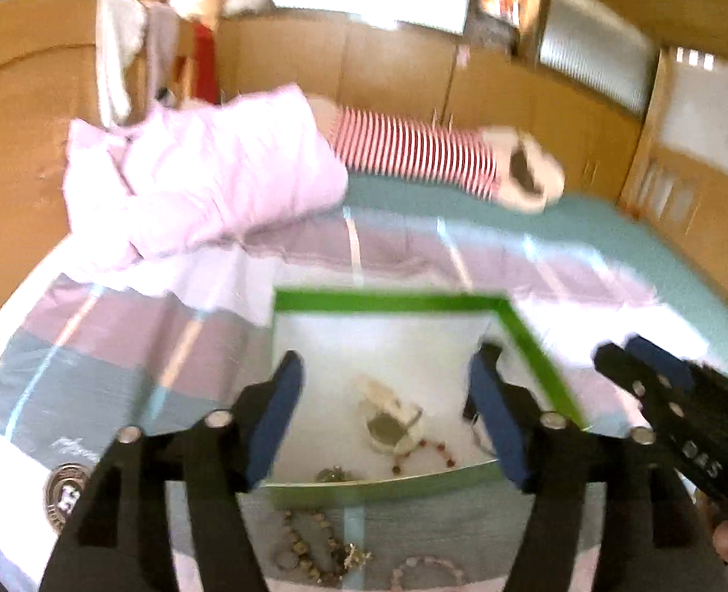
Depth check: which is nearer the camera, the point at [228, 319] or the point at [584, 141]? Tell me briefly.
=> The point at [228, 319], I think.
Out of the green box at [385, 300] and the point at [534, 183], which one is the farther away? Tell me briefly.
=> It's the point at [534, 183].
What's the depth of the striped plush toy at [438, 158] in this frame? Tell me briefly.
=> It's roughly 88.7cm from the lens.
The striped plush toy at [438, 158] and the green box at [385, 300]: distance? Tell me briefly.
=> Just about 69.8cm.
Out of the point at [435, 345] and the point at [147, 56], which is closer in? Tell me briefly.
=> Going with the point at [435, 345].
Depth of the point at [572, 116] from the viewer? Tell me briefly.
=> Approximately 100.4cm.
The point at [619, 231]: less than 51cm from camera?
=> no
